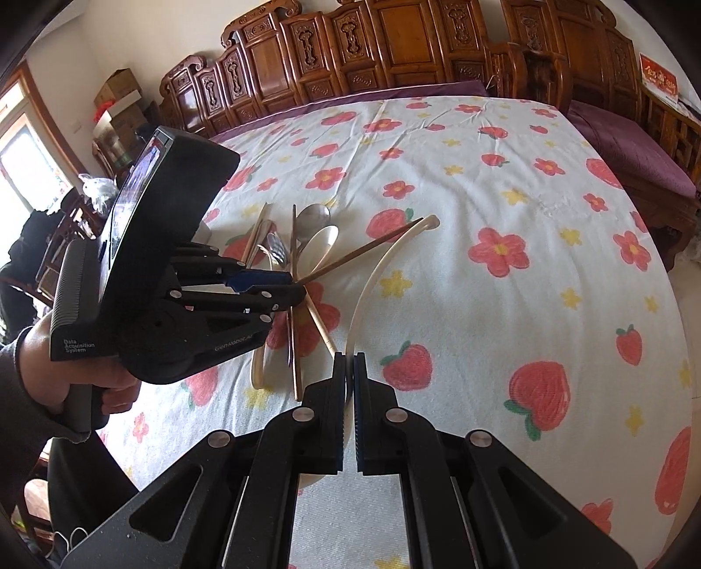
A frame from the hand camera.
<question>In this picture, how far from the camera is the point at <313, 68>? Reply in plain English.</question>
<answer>The point at <313, 68> sits 941 mm from the camera.</answer>
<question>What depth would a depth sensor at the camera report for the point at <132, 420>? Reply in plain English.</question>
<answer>From the viewpoint of this photo, the point at <132, 420> is 211 mm away.</answer>
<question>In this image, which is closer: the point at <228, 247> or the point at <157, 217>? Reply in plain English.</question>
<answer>Of the point at <228, 247> and the point at <157, 217>, the camera is closer to the point at <157, 217>.</answer>
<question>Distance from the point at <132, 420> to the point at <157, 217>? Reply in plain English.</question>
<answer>The point at <132, 420> lies at a distance from the point at <157, 217> of about 285 mm.</answer>
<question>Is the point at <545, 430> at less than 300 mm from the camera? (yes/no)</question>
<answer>yes</answer>
